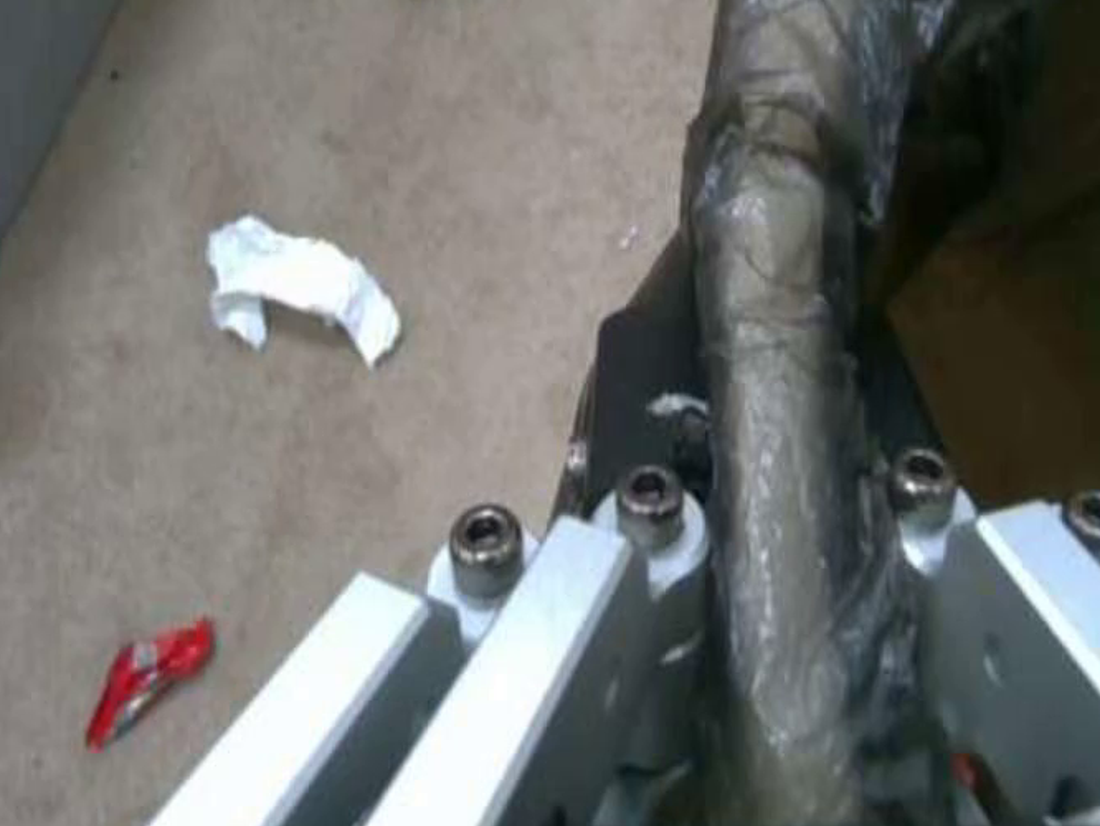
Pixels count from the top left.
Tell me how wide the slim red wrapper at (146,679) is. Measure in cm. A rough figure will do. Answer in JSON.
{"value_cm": 3}

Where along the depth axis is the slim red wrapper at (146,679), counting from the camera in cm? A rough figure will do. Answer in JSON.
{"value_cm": 49}

